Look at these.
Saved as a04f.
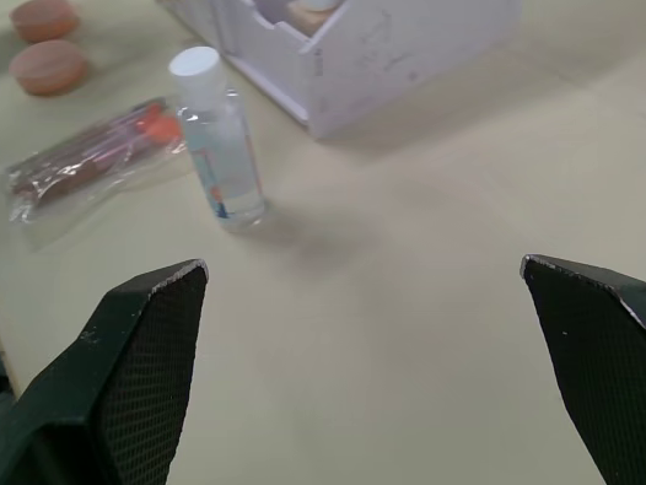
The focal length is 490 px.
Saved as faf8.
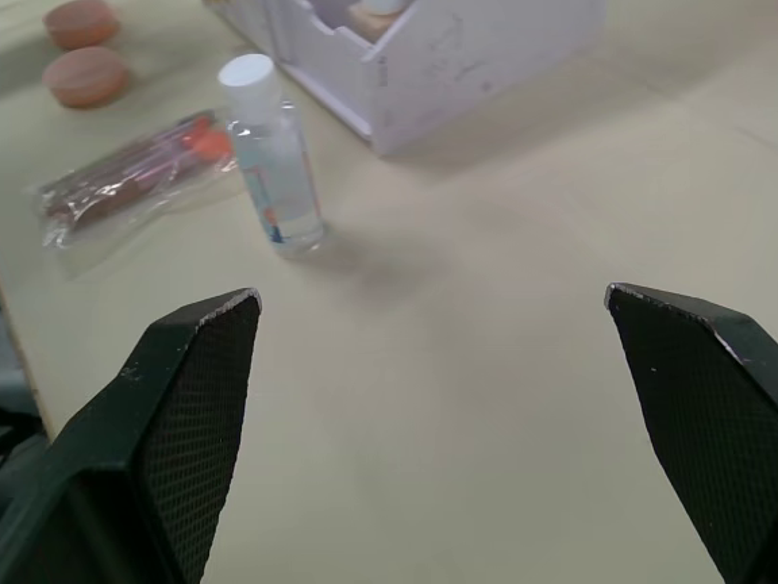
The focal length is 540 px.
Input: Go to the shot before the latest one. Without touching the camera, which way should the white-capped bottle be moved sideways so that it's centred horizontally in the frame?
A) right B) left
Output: A)
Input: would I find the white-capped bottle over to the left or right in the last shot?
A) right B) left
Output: B)
